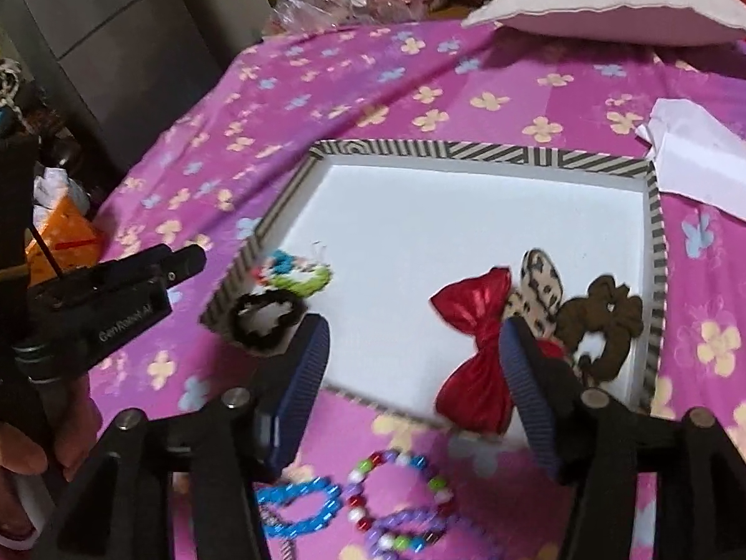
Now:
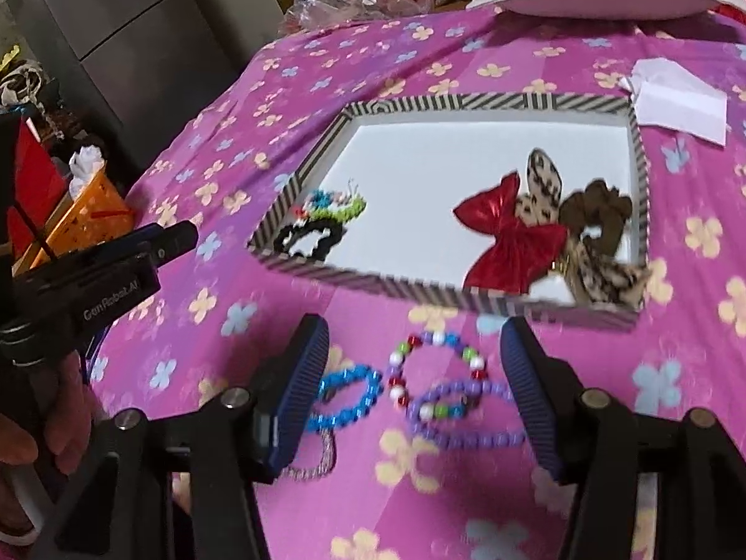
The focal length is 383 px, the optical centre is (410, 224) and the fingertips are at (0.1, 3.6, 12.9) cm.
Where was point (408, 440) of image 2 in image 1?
[368, 558]
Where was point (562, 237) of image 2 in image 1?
[555, 357]
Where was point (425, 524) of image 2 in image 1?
out of view
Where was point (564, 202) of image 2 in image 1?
[562, 310]
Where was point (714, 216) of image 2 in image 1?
[733, 322]
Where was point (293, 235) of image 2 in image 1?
[251, 305]
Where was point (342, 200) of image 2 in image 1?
[305, 267]
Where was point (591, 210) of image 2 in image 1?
[594, 325]
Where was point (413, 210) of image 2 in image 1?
[386, 285]
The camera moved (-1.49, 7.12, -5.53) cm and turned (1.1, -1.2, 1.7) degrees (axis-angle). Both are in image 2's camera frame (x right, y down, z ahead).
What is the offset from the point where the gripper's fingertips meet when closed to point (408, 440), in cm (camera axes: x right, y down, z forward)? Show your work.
Same point in image 1: (368, 558)
Lens distortion: too large to triangulate
Depth ≈ 21.9 cm
Right of the camera ≈ -0.1 cm
Down from the camera ≈ 13.9 cm
From the fingertips = (right, down, depth) − fingertips = (-0.1, 13.9, 21.9) − (0.1, 3.6, 12.9) = (-0.2, 10.3, 9.0) cm
If I closed now, would that point be between the fingertips? no
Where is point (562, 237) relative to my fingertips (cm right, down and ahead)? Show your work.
Same point in image 1: (555, 357)
Lens distortion: too large to triangulate
Depth ≈ 24.7 cm
Right of the camera ≈ 10.4 cm
Down from the camera ≈ 0.9 cm
From the fingertips = (right, down, depth) − fingertips = (10.4, 0.9, 24.7) − (0.1, 3.6, 12.9) = (10.3, -2.7, 11.8) cm
If I closed now, would that point be between the fingertips? no
